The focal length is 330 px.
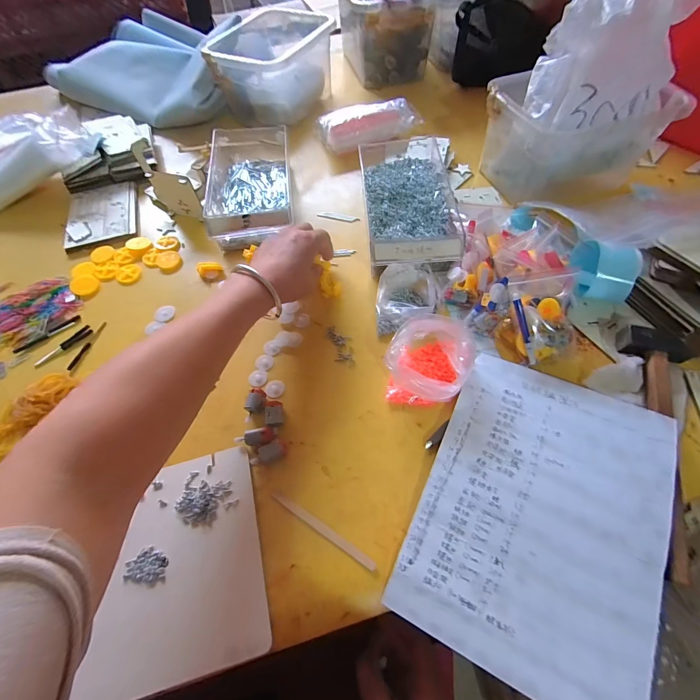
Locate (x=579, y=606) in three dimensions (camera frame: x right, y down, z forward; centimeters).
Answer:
(19.3, 21.7, 27.4)

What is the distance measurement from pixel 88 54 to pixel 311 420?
3.351 feet

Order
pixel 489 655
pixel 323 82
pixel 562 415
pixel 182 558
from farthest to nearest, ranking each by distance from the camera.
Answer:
pixel 323 82, pixel 562 415, pixel 182 558, pixel 489 655

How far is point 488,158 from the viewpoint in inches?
22.19

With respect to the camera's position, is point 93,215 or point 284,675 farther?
point 93,215

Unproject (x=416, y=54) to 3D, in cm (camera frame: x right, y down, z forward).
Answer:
(14.9, -66.1, 75.3)

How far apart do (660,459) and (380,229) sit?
409 millimetres

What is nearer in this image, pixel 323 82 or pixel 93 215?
pixel 93 215

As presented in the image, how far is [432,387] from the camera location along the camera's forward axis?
34.0cm

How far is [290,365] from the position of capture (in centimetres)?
41.0

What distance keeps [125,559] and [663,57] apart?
807mm

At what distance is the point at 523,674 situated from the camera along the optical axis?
10.20 inches

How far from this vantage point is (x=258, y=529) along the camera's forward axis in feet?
1.036

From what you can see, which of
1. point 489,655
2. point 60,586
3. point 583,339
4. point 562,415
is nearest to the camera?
point 60,586

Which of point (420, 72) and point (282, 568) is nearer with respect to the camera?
point (282, 568)

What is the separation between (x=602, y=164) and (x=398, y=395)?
0.476 metres

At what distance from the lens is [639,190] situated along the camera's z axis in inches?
21.45

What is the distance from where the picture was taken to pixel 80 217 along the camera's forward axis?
56.4 centimetres

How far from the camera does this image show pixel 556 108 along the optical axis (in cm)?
45.9

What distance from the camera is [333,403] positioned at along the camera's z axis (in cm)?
38.3

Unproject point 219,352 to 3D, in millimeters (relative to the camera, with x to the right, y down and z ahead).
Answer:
(-118, 3, 300)

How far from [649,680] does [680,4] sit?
672mm

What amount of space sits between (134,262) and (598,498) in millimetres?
665
